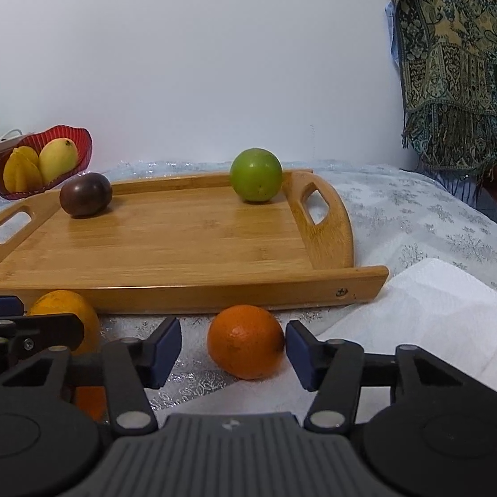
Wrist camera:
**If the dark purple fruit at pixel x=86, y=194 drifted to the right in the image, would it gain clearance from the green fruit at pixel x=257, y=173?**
No.

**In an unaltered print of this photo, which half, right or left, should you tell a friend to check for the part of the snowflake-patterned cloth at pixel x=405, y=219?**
Right.

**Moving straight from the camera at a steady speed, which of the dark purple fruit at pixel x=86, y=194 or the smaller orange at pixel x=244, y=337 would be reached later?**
The dark purple fruit.

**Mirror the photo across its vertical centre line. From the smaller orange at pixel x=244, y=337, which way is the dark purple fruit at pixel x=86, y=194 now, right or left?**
Right.

